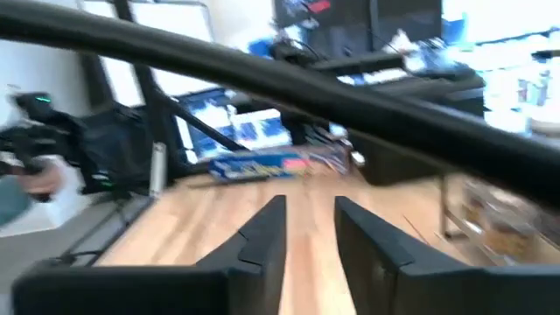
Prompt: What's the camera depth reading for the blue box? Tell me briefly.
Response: The z-distance from the camera to the blue box is 64.8 cm.

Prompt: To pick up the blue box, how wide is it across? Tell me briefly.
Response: In reality, the blue box is 6.7 cm wide.

